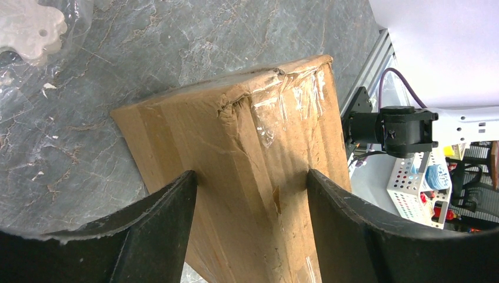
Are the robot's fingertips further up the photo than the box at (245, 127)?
No.
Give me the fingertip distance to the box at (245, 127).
5 cm.
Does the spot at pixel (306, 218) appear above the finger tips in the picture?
No.
